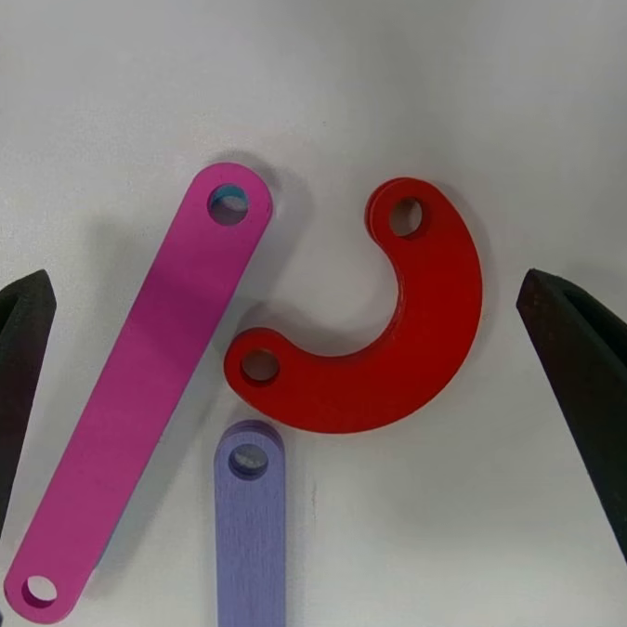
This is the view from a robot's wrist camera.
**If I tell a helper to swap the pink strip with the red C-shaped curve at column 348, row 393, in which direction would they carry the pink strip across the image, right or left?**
right

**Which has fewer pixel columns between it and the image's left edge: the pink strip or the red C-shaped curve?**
the pink strip

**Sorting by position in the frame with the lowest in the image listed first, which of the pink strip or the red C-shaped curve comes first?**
the red C-shaped curve

